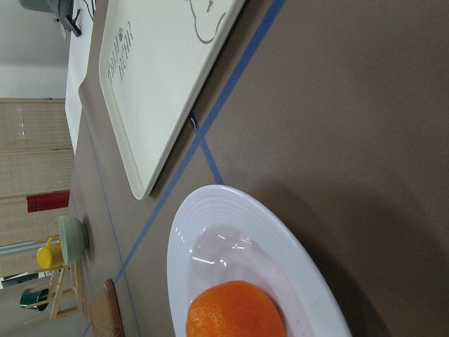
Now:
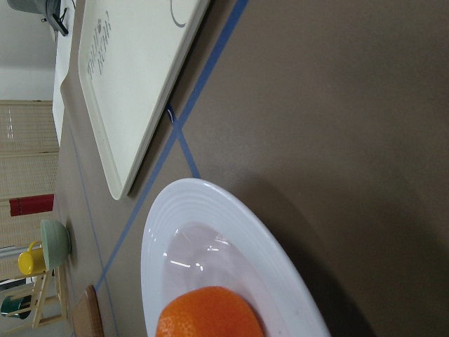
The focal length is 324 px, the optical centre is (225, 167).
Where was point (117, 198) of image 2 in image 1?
[139, 198]
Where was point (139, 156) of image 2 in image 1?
[162, 160]
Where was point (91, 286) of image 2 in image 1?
[110, 280]
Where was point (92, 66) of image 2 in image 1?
[113, 72]
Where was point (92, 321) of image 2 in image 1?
[111, 314]
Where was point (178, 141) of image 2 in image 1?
[201, 147]
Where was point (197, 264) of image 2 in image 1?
[221, 260]
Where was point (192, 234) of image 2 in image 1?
[217, 233]
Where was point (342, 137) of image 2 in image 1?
[355, 152]
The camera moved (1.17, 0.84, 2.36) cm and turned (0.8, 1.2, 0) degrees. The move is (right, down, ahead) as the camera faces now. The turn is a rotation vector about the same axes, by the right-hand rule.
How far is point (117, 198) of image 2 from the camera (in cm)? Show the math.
In image 1: (139, 198)
Lens distortion: small
Without the rotation = (139, 198) rotated by (-0.8, -1.2, 0) degrees = (132, 203)
Disparity in x = 132 - 117 = 15 px
Pixels from centre = 132 - 225 = -93 px
Depth = (focal length · move right - pixels from centre · move ahead) / disparity = (324 · 1.17 - (-93) · 2.36) / 15 = (379.08 - (-219.48)) / 15 = 598.56 / 15 = 39.9 cm
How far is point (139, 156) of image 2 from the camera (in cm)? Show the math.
In image 1: (162, 160)
Lens distortion: small
Without the rotation = (162, 160) rotated by (-0.8, -1.2, 0) degrees = (155, 165)
Disparity in x = 155 - 139 = 16 px
Pixels from centre = 155 - 225 = -70 px
Depth = (focal length · move right - pixels from centre · move ahead) / disparity = (324 · 1.17 - (-70) · 2.36) / 16 = (379.08 - (-165.2)) / 16 = 544.28 / 16 = 34.0 cm
